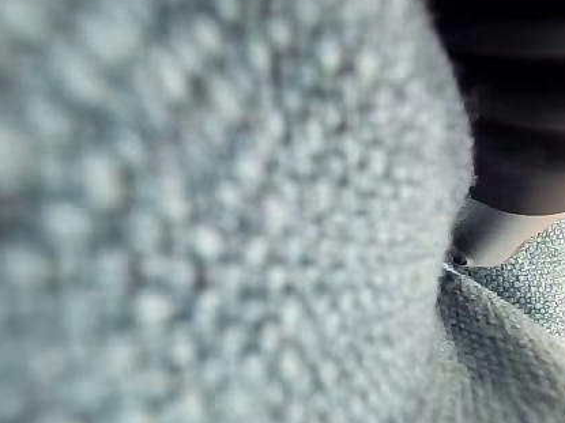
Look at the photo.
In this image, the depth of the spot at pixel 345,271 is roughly 59 mm.
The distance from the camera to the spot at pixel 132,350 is 63 mm.
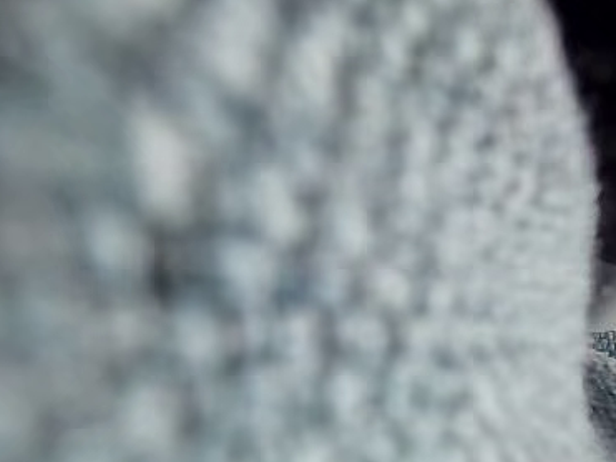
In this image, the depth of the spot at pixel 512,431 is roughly 53 mm.
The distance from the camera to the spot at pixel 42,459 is 48 mm.
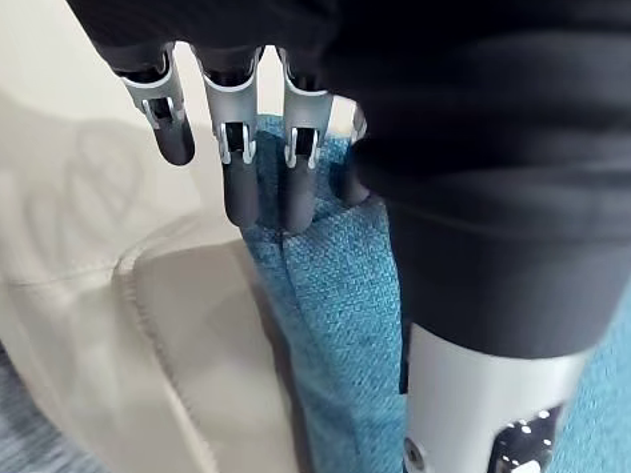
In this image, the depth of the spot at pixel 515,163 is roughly 60 mm.
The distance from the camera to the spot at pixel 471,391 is 88 mm.
